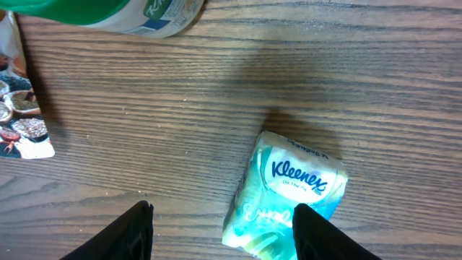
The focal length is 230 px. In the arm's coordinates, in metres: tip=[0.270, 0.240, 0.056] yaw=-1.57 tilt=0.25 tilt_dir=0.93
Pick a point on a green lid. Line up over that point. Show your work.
Green lid: pixel (74, 11)
Going straight down, the gripper lands at: (243, 172)
Gap right in the picture ≈ -0.047 m
Gap up in the picture ≈ 0.075 m
Picture right, in the arm's axes = (cos(yaw), sin(yaw)) = (cos(-1.57), sin(-1.57)) = (0.001, -1.000)
Picture up, in the arm's axes = (-sin(yaw), cos(yaw)) = (1.000, 0.001)
Move = gap right × picture right + gap up × picture up = -0.047 × (0.001, -1.000) + 0.075 × (1.000, 0.001) = (0.075, 0.047) m
New position = tip + move = (0.270, 0.240) + (0.075, 0.047) = (0.345, 0.287) m
Distance to move = √(0.075² + 0.047²) = 0.089 m
Lined up before the move (within 0.02 m)? 0.089 ≥ 0.02, so no
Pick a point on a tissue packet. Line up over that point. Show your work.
Tissue packet: pixel (294, 175)
Going straight down, the gripper lands at: (243, 172)
Gap right in the picture ≈ 0.028 m
Gap up in the picture ≈ 0.004 m
Picture right, in the arm's axes = (cos(yaw), sin(yaw)) = (cos(-1.57), sin(-1.57)) = (0.001, -1.000)
Picture up, in the arm's axes = (-sin(yaw), cos(yaw)) = (1.000, 0.001)
Move = gap right × picture right + gap up × picture up = 0.028 × (0.001, -1.000) + 0.004 × (1.000, 0.001) = (0.004, -0.028) m
New position = tip + move = (0.270, 0.240) + (0.004, -0.028) = (0.274, 0.212) m
Distance to move = √(0.004² + (-0.028)²) = 0.028 m
Lined up before the move (within 0.02 m)? 0.028 ≥ 0.02, so no
